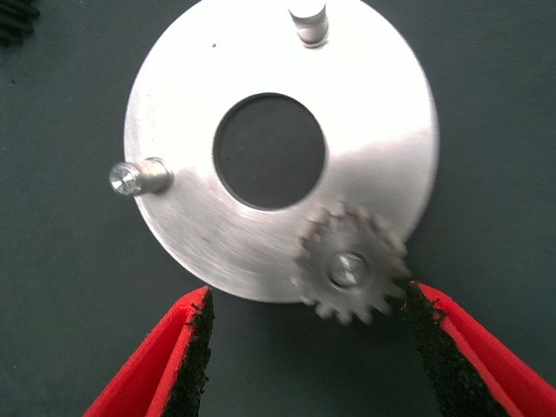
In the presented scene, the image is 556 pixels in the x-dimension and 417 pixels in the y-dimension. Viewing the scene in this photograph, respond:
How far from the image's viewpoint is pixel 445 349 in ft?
0.25

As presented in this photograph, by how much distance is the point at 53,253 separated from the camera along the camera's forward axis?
17.8 centimetres

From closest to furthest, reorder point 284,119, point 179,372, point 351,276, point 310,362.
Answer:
point 179,372
point 351,276
point 284,119
point 310,362

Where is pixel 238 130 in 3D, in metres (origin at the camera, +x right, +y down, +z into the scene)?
(-0.018, -0.037, 0.147)

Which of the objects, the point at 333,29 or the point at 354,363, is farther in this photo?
the point at 354,363

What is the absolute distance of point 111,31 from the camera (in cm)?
15.1

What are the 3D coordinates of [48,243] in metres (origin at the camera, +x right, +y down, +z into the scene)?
(-0.124, 0.015, 0.177)

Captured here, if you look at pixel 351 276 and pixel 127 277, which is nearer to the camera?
pixel 351 276

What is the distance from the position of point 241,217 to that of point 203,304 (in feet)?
0.21

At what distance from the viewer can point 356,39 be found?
4.98 inches

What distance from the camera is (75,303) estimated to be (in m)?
0.18

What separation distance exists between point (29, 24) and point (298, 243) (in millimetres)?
167

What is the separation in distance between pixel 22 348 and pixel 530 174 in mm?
275

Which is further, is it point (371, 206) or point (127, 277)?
point (127, 277)

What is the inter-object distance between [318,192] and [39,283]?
0.16 m

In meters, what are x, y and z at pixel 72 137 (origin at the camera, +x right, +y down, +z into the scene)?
(-0.102, -0.038, 0.163)

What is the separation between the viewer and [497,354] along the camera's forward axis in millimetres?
67

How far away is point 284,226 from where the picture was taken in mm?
145

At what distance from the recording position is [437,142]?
131mm

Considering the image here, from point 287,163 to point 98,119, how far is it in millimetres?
95

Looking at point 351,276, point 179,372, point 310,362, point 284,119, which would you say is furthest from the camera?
point 310,362

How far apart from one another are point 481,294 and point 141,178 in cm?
15.0

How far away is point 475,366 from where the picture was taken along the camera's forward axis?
65 millimetres
